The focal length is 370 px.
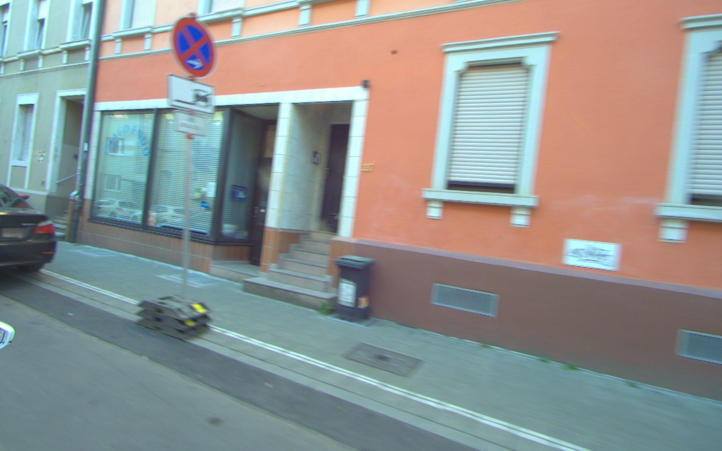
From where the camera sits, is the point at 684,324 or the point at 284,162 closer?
the point at 684,324

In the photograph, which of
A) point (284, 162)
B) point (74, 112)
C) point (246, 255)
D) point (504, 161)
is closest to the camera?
point (504, 161)

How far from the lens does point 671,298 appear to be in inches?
166

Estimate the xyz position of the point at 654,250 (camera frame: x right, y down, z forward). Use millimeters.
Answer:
(3456, 174, 4395)

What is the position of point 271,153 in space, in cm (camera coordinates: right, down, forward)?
(-204, -175, 829)

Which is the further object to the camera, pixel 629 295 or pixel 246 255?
pixel 246 255

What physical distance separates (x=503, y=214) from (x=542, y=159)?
848 mm

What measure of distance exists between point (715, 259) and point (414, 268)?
137 inches

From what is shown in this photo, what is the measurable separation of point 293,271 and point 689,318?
5627mm

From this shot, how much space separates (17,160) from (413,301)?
13.5 meters

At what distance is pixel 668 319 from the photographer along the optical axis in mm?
4216

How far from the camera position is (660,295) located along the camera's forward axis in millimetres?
4251

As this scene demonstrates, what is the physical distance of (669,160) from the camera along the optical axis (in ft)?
14.3

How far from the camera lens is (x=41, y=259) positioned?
5684 mm

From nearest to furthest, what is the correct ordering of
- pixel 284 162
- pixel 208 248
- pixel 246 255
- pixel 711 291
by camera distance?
pixel 711 291 < pixel 284 162 < pixel 208 248 < pixel 246 255

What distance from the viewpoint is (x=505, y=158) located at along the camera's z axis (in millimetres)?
5260

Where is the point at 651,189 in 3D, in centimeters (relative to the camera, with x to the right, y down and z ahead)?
(344, -53, 443)

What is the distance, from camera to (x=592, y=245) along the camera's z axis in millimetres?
4667

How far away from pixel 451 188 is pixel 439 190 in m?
0.24

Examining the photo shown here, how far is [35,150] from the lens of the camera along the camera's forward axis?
1097cm

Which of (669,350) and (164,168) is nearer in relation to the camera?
(669,350)

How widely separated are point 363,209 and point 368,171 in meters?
0.59

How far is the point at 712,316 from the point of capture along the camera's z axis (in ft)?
13.3
